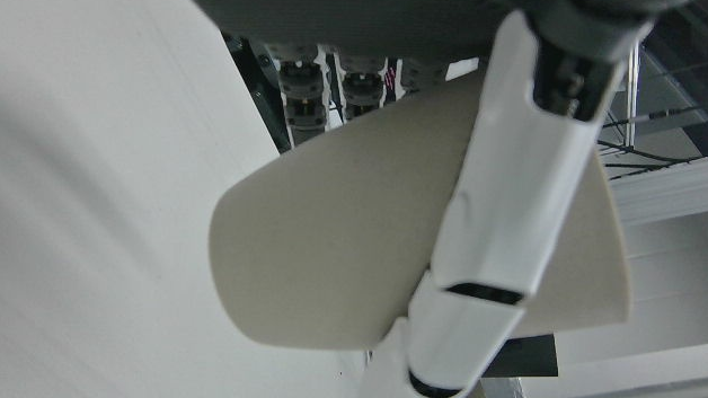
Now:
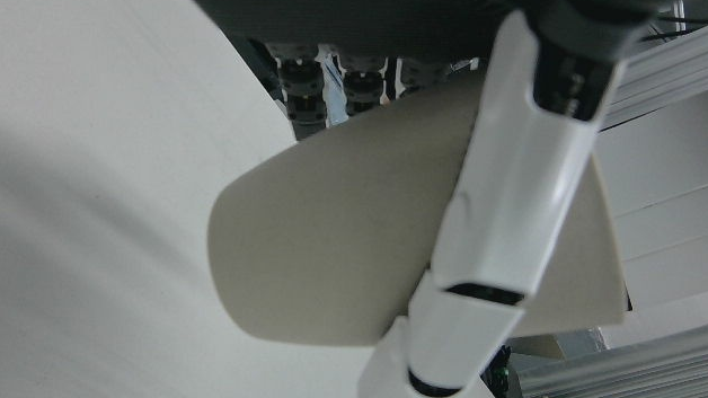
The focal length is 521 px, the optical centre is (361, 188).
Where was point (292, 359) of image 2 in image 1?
out of view
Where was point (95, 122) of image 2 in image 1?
[162, 203]
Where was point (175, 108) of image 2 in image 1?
[216, 182]
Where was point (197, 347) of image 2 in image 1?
out of view
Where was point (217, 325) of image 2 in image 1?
[232, 388]
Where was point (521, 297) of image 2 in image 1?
on the gripper
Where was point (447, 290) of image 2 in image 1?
on the gripper
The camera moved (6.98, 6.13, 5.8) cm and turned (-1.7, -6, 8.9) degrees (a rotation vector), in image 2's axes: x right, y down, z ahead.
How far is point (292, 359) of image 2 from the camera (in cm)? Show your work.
Match in image 1: out of view, so can't triangulate
Depth ≈ 44.9 cm
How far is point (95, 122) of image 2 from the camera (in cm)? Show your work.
Match in image 1: (162, 203)
Lens distortion: small
With the camera's turn undone = (162, 203) rotated by (1.7, 6, -8.9) degrees = (226, 213)
Shift in x = 226 - 95 = 131 px
Pixels from centre = 226 - 361 = -135 px
Depth = (focal length * move right - pixels from centre * move ahead) / shift = (521 * 6.98 - (-135) * 5.8) / 131 = (3636.58 - (-783)) / 131 = 4419.58 / 131 = 33.7 cm
